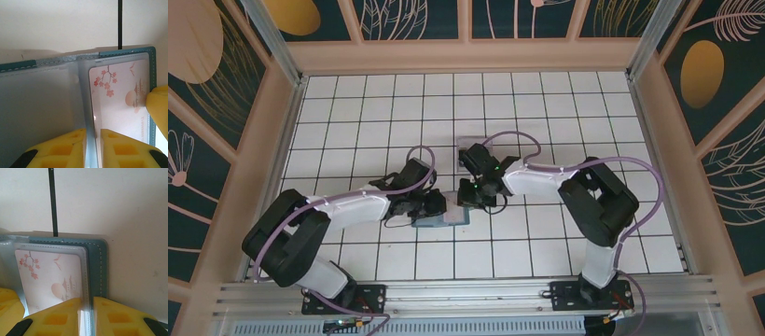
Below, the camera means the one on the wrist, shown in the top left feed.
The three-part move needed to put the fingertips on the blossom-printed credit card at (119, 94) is 0.02 m right, 0.01 m up and 0.03 m forward.
